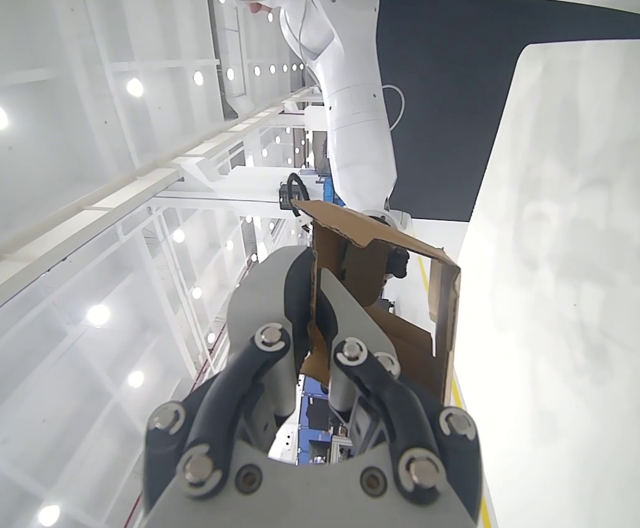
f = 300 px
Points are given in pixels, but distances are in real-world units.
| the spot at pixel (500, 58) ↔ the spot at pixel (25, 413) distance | 606 centimetres |
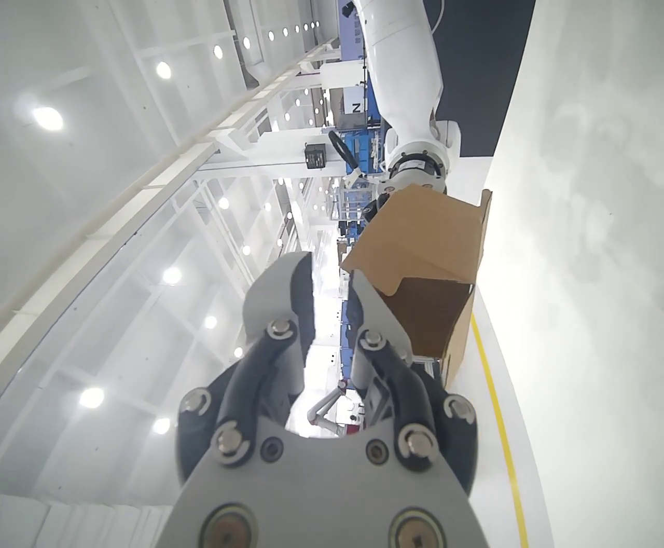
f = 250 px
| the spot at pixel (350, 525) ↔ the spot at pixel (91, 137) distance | 559 centimetres |
